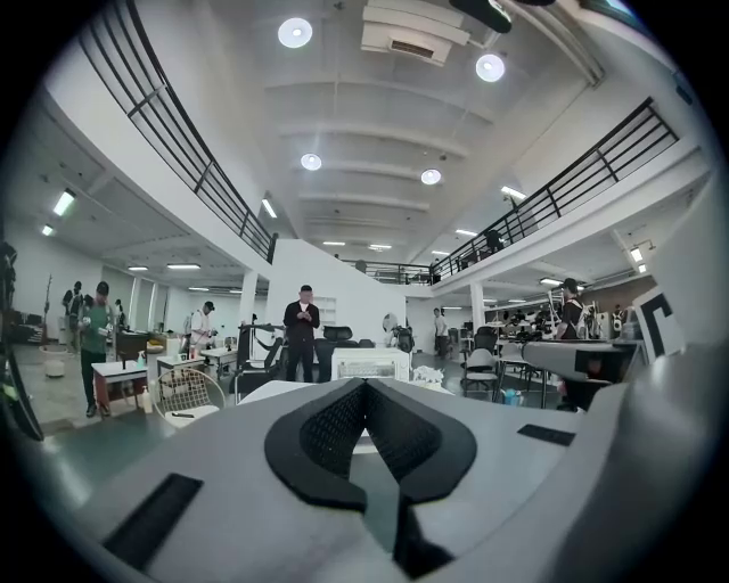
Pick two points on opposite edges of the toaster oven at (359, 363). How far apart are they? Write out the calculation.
Real size ≈ 43.8 cm
Opposite edges: (331, 362), (409, 365)
Apparent size = sqrt((409 - 331)^2 + (365 - 362)^2) = 78 px
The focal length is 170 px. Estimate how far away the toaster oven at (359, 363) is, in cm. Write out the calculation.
Depth = focal length * real size / apparent size = 170 * 43.8 / 78 = 95.5 cm
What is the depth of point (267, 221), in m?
6.779
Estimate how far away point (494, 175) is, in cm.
357.2
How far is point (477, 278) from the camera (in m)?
4.377
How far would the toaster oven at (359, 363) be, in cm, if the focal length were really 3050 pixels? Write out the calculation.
Depth = focal length * real size / apparent size = 3050 * 43.8 / 78 = 1712.7 cm
